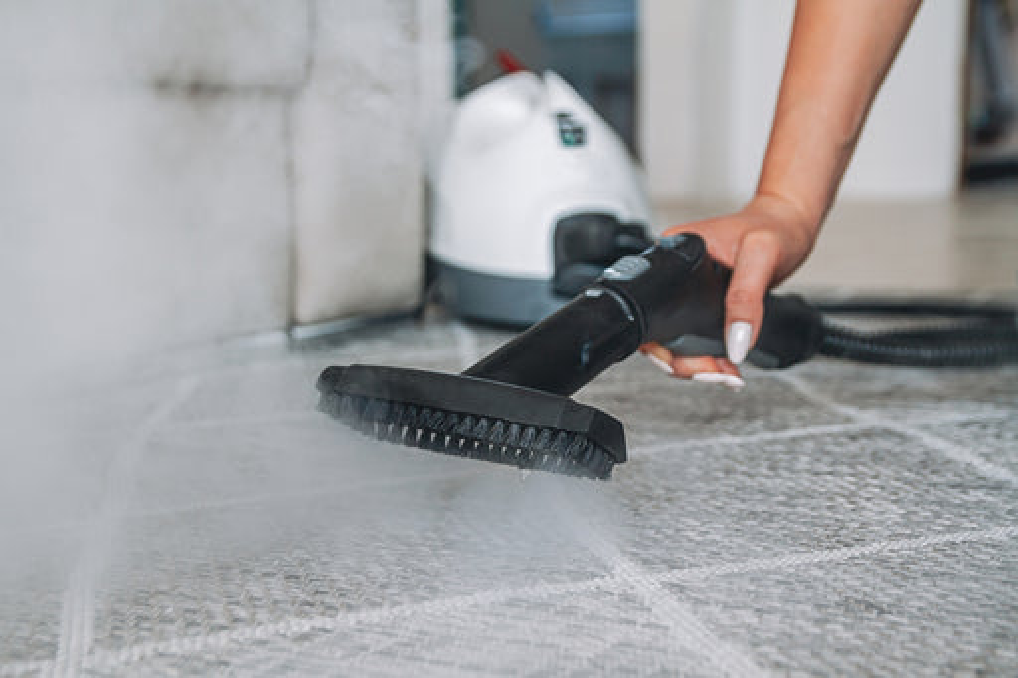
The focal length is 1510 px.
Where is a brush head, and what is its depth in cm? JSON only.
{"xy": [474, 420], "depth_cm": 93.5}
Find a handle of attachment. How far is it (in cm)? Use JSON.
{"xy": [698, 305], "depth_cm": 115.1}
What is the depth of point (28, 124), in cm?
130.1
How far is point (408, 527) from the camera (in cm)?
102.1
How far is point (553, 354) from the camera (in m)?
1.012
